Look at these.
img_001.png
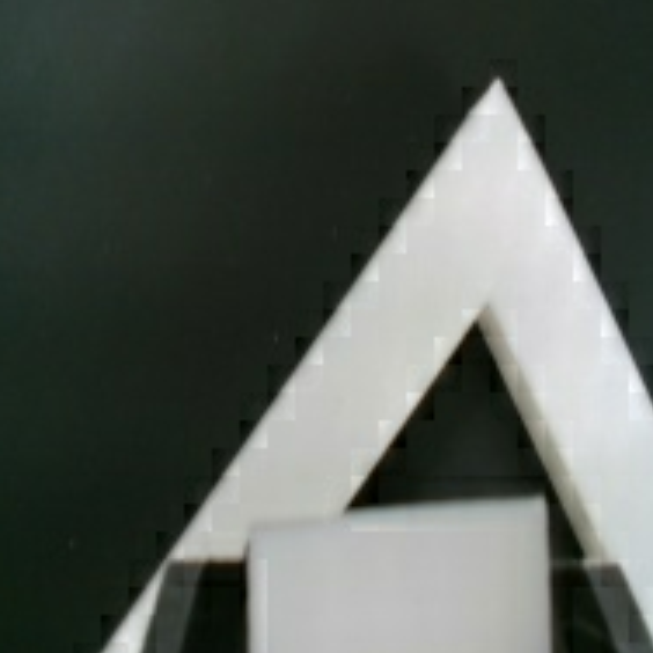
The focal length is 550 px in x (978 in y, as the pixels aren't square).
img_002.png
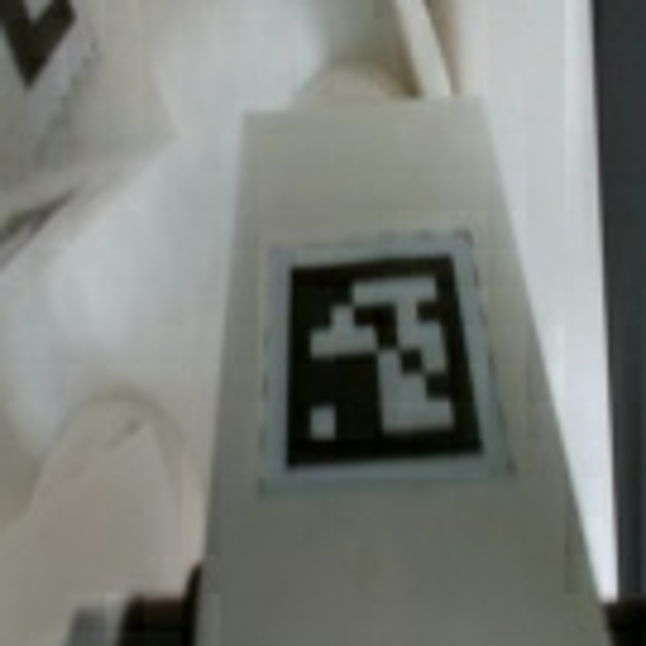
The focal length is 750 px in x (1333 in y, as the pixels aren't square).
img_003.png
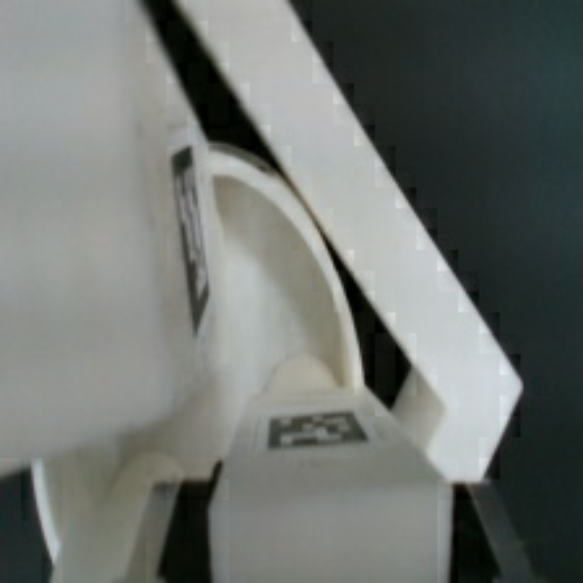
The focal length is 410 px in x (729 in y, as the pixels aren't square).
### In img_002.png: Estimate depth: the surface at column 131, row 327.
Roughly 14.1 centimetres

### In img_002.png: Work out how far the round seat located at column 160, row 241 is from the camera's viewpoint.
Roughly 13.8 centimetres

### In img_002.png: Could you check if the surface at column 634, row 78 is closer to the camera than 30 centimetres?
Yes

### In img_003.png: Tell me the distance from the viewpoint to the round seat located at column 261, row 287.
Roughly 14.6 centimetres

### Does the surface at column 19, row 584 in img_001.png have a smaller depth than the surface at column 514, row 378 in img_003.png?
No

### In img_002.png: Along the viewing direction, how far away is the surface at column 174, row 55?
Roughly 13.1 centimetres

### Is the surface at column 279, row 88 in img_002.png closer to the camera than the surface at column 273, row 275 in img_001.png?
Yes

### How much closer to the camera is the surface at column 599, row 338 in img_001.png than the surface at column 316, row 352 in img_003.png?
2.5 centimetres

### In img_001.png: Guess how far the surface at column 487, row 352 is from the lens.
Roughly 15.2 centimetres

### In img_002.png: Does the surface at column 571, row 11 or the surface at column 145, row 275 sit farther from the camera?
The surface at column 145, row 275

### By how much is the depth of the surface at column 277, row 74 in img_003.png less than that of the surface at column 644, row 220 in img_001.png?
2.9 centimetres

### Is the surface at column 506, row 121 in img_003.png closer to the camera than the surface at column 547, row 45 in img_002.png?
No

